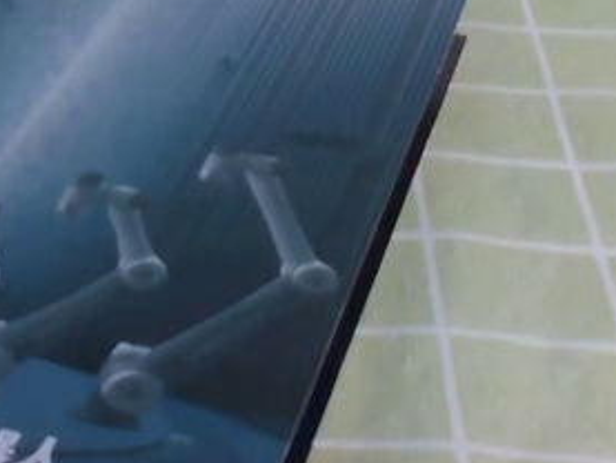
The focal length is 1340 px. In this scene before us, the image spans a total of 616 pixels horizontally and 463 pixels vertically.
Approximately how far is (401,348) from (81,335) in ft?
0.284

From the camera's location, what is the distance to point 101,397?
11.86 inches

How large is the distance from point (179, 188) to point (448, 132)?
10.2 centimetres

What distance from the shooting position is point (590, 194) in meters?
0.414

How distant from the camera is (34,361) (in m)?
0.310

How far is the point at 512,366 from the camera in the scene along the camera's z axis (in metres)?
0.357

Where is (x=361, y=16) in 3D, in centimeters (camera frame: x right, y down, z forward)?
(1.7, -6.8, 43.3)

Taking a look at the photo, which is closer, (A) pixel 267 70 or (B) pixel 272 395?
(B) pixel 272 395

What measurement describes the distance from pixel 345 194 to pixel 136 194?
0.056 meters

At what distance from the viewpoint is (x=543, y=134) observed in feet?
1.422

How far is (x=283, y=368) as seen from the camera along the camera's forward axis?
308 mm

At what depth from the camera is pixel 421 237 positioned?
0.389 m

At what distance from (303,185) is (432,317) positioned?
0.049 m

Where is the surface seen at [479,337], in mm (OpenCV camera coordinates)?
(44, 28, 362)

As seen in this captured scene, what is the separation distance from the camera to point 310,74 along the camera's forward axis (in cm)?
40.8

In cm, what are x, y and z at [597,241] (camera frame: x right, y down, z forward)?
(8.1, 0.3, 39.8)

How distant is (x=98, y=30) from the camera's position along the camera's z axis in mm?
430

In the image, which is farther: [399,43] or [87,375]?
[399,43]

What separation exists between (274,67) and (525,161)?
81 millimetres

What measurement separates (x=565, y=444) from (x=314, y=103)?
0.397ft
